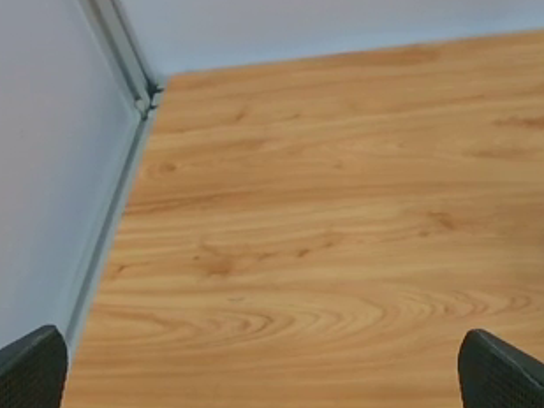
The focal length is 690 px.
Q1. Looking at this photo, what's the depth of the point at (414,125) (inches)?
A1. Maybe 24.7 inches.

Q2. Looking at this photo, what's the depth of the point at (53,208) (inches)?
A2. Maybe 24.7 inches.

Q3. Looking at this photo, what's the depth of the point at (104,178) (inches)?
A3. Maybe 28.3 inches.

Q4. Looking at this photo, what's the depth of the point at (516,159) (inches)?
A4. Maybe 22.5 inches.

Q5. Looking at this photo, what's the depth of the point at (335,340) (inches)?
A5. Maybe 19.3 inches.

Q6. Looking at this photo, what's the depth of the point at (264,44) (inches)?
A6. Maybe 29.9 inches.

